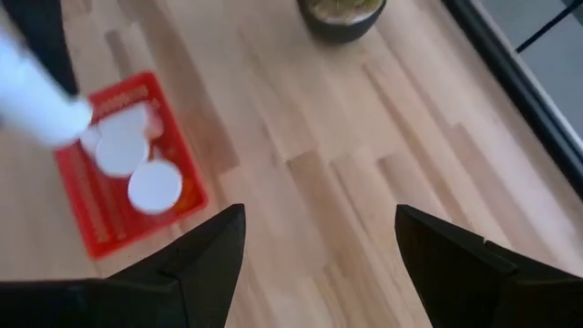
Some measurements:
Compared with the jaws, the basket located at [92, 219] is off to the left.
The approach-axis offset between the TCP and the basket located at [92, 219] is 140mm.
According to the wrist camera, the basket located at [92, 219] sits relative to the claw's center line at 87mm down.
